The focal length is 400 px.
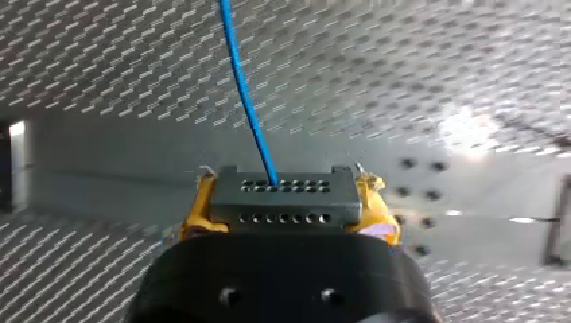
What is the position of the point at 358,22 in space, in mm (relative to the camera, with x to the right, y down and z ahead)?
(72, -139, 391)

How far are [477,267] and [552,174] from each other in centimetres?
12.1

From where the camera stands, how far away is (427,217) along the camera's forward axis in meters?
0.424

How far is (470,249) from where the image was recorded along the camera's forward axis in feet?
1.401

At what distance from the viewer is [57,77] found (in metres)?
0.422

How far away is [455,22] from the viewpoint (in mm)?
385

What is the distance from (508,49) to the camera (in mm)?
387

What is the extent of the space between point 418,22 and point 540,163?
0.615 feet

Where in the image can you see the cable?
[244, 94]

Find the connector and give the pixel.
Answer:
(282,205)

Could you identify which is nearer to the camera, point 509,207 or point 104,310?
point 509,207

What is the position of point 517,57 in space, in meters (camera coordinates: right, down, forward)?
(0.223, -0.104, 0.387)

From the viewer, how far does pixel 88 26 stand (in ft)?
1.342

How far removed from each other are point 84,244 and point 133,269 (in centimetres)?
6.2

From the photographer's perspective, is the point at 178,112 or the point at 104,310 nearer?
the point at 178,112

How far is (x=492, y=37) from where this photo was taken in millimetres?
386

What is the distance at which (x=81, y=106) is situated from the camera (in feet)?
1.398

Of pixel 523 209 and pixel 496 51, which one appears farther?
pixel 523 209

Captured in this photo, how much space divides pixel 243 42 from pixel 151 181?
176 mm
